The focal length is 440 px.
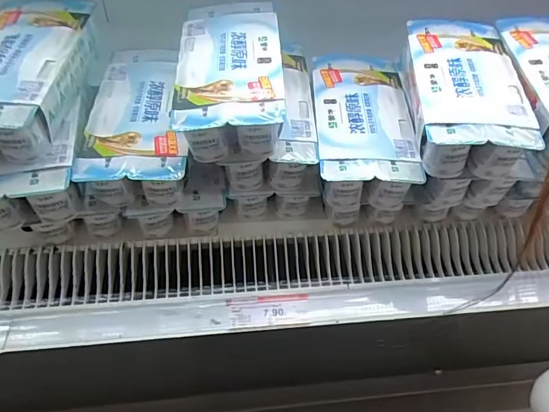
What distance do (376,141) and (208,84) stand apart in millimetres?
216

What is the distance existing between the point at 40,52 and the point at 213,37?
8.00 inches

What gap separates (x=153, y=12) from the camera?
0.91 meters

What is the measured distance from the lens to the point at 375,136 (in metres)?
0.55

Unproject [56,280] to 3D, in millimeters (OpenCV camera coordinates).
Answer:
(-273, 94, 559)

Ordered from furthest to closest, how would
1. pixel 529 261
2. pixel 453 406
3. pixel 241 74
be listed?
pixel 453 406
pixel 529 261
pixel 241 74

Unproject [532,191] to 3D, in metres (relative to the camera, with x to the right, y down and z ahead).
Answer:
(0.347, -0.020, 0.578)

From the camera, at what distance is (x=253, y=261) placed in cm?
58.9

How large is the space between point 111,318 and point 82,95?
0.951 ft

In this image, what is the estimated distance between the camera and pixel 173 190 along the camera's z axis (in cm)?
53.1

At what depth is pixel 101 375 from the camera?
0.72 meters

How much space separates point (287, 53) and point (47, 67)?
32.1 centimetres

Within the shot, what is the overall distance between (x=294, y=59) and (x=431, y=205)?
0.29 m

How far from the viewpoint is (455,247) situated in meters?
0.62

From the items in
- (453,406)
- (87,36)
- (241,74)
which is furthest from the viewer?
(453,406)

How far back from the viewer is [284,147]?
530 mm

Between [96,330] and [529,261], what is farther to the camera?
[529,261]

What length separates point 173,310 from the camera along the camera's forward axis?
541mm

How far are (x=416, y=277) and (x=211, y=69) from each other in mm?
384

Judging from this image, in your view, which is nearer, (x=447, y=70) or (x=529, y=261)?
(x=447, y=70)

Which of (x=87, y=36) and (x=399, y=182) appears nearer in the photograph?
(x=399, y=182)

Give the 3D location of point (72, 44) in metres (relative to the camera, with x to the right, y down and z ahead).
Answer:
(-0.244, -0.195, 0.535)

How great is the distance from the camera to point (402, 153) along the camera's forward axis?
1.770 feet
